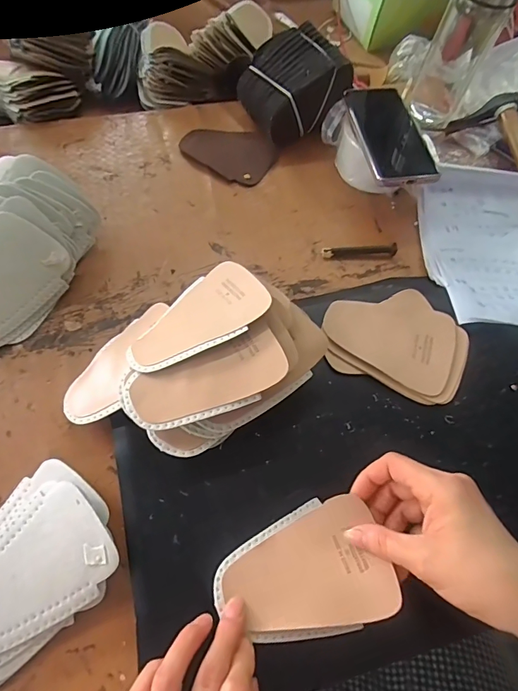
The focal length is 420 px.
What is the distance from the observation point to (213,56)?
617mm

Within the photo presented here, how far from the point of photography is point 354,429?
14.93 inches

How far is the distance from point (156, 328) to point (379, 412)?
217 mm

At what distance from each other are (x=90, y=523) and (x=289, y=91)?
514mm

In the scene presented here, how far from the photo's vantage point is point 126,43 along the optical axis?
61.4 centimetres

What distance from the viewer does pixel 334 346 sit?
409 mm

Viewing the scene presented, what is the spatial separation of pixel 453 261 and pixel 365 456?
0.855ft

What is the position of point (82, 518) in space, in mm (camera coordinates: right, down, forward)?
(-135, 132, 324)

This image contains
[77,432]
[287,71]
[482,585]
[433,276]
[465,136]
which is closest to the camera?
[482,585]

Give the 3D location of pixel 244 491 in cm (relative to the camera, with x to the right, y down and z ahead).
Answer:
(-1.2, 12.1, 35.1)

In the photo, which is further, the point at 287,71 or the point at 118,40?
the point at 118,40

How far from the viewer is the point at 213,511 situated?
34.3cm

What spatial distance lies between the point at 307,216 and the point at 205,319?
23.3cm

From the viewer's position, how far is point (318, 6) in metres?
0.79

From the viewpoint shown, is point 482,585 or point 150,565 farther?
point 150,565

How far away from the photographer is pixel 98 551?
318 millimetres

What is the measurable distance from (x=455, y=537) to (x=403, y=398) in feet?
0.47

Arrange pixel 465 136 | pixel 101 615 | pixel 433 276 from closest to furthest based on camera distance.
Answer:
pixel 101 615 < pixel 433 276 < pixel 465 136

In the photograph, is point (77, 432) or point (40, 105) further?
point (40, 105)

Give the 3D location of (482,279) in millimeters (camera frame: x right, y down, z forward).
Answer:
(249, -73, 472)

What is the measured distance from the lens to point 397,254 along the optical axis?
1.643 feet

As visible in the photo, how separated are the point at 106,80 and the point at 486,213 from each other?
56.2 cm

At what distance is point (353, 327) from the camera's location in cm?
41.6
